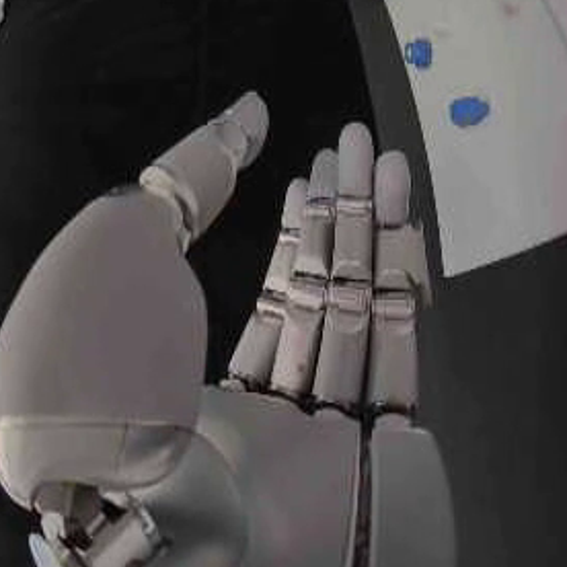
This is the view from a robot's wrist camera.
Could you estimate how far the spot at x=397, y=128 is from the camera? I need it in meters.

0.266 m, roughly.

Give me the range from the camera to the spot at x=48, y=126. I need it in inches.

Maybe 24.5 in.

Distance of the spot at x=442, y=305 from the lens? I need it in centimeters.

Estimated at 23.4 cm.

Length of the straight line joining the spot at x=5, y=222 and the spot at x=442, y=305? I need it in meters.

The distance is about 1.088 m.

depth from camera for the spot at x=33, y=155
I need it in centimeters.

Roughly 60.8 cm from the viewpoint.

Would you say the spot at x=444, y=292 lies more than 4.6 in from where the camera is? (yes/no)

Yes.

